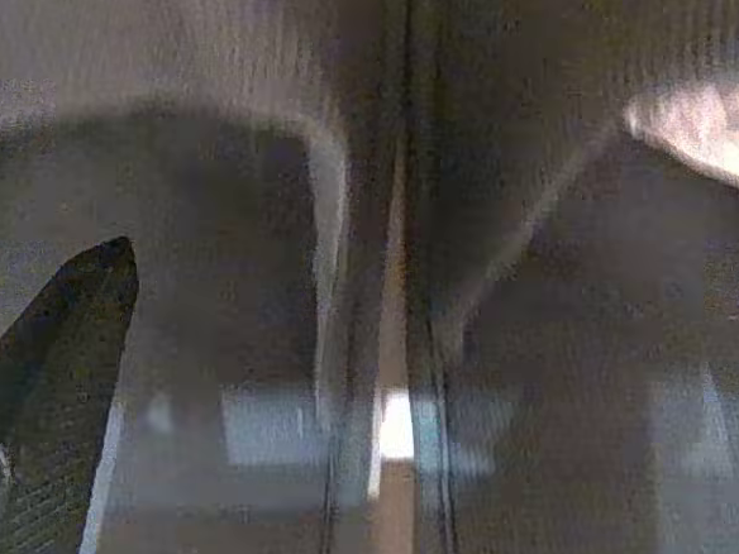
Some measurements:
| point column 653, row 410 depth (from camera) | 154 millimeters |
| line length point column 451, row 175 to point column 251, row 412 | 60 millimeters |
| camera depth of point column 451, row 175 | 160 millimeters |
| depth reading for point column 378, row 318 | 157 millimeters |
